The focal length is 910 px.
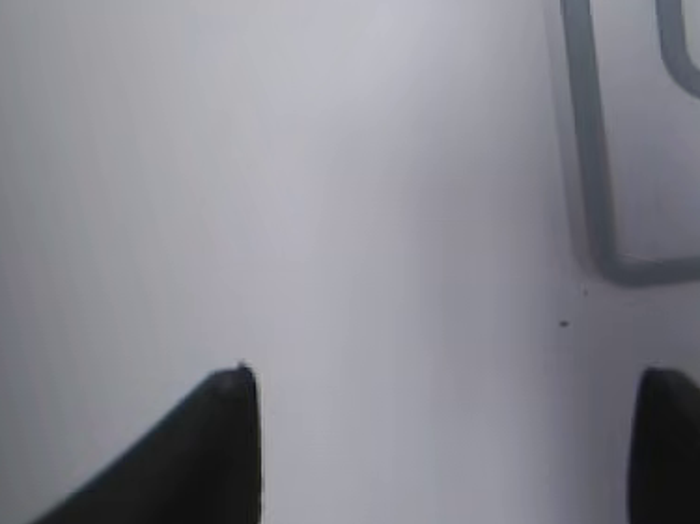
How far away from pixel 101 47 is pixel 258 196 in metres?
0.068

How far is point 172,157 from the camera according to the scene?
302mm

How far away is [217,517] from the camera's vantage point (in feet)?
0.342

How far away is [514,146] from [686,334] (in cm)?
8.4

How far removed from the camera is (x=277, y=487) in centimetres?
32.9

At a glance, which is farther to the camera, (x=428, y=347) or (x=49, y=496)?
(x=49, y=496)

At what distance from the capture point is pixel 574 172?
28.5 centimetres

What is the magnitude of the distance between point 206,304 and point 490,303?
9.5 centimetres

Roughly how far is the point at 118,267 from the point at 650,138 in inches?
7.02

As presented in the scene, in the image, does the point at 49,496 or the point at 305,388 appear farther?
the point at 49,496

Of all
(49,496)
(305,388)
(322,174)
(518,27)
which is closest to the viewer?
(518,27)

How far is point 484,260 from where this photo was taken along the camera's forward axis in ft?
0.975

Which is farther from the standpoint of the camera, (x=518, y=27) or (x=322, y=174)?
(x=322, y=174)

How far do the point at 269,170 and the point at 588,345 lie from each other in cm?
12.0

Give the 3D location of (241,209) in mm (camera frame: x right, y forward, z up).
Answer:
(-35, 304, 17)

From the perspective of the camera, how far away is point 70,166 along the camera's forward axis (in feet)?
1.009

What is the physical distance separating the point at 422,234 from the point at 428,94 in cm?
4.6

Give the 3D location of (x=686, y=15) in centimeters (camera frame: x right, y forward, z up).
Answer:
(10.0, 26.4, 7.4)

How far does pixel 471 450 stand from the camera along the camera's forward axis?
1.036ft

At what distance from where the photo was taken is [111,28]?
0.963ft

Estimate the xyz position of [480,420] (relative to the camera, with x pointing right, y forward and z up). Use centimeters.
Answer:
(4.4, 31.3, -5.4)

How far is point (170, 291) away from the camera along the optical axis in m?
0.315

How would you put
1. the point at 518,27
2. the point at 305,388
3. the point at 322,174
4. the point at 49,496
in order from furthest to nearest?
the point at 49,496 → the point at 305,388 → the point at 322,174 → the point at 518,27
